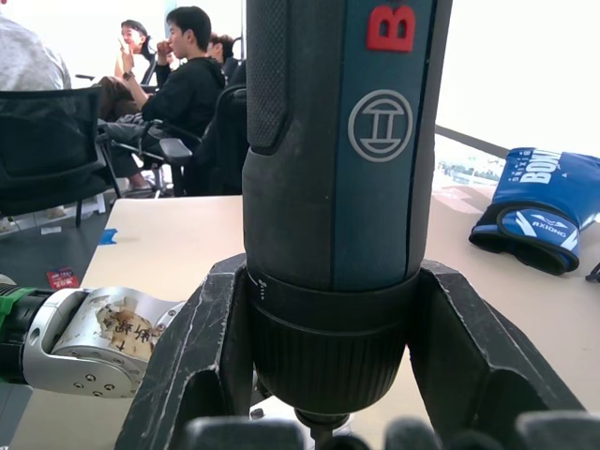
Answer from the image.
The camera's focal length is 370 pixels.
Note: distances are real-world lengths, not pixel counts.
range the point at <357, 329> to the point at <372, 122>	4 cm.
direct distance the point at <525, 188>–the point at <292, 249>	60 cm.
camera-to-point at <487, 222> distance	53 cm.
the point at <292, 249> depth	7 cm.
